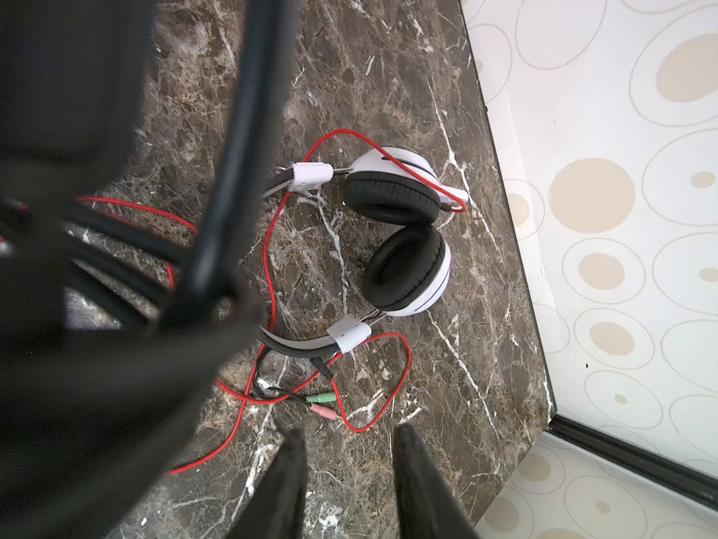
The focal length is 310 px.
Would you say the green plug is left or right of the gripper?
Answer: Left.
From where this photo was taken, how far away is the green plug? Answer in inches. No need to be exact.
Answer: 13 inches.
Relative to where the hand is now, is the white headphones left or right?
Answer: Right.
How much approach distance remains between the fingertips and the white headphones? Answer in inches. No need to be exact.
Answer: 7 inches.
